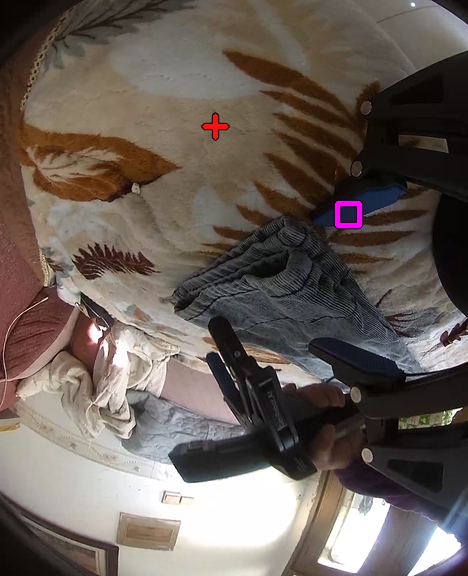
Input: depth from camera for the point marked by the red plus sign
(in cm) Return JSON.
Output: {"value_cm": 8.1}
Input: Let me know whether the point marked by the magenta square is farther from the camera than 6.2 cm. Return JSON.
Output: {"value": true}
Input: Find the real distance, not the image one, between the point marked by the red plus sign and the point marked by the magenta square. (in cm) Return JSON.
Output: {"value_cm": 7.4}
